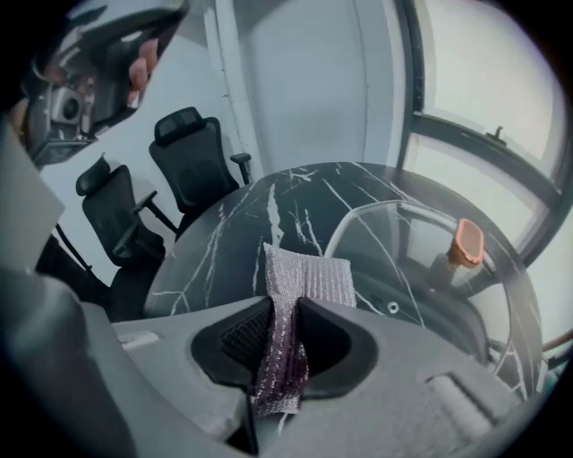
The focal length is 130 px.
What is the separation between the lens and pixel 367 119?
357 millimetres

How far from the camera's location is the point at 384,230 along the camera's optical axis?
0.18m

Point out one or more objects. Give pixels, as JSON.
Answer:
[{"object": "knob", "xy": [466, 241]}]

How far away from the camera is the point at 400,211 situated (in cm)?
21.0

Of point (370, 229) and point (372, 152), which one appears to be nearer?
point (370, 229)

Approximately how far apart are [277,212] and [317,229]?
0.09 meters

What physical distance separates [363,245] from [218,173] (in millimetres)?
1019

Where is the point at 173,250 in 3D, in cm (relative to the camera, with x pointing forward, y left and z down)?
(21.9, 23.0, 4.4)

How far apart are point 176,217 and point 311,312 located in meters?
1.19

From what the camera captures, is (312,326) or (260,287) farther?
(260,287)

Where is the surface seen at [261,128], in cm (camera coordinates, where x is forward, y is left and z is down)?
(79.6, 18.2, -69.5)

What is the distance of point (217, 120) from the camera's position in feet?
2.31

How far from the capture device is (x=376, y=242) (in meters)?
0.17

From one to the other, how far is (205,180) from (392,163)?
3.671 feet

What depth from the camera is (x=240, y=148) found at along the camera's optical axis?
691 mm

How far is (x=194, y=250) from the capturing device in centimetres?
21.2

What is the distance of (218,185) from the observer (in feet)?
2.98

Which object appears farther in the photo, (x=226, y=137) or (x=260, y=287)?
(x=226, y=137)
